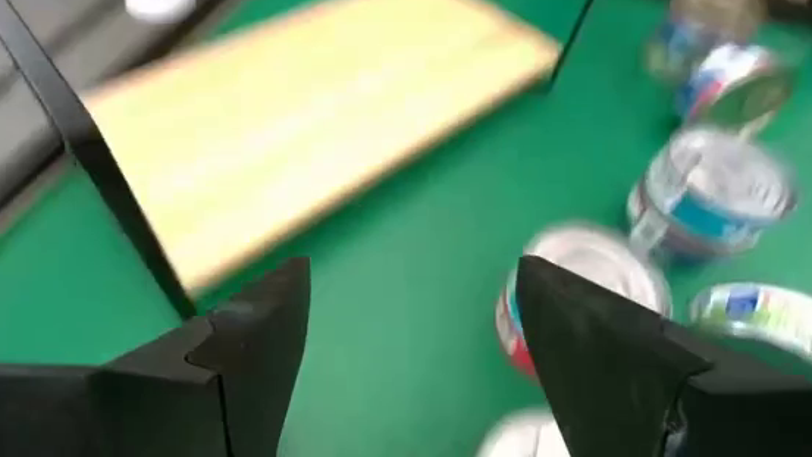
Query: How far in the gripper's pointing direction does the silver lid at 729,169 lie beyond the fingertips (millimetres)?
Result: 226 millimetres ahead.
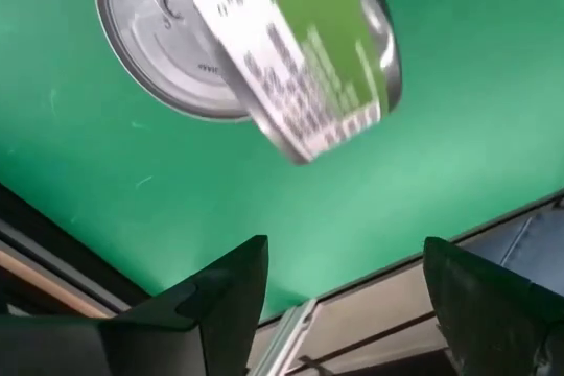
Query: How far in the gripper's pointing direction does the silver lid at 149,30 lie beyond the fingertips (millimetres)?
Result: 49 millimetres ahead.
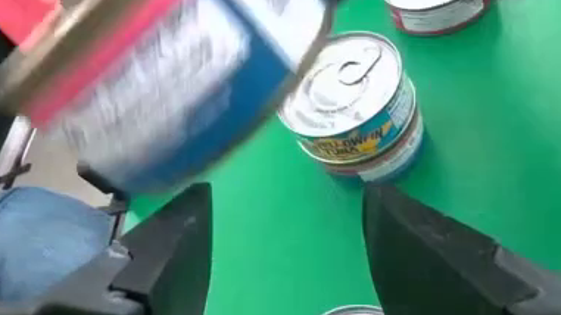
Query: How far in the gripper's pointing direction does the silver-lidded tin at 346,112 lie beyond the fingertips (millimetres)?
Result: 178 millimetres ahead.
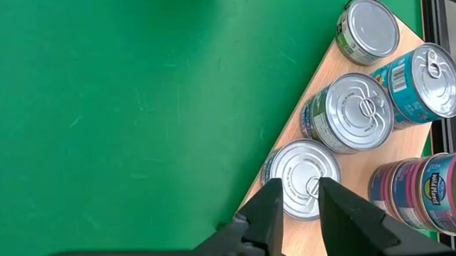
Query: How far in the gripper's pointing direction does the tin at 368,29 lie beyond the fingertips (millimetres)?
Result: 297 millimetres ahead.
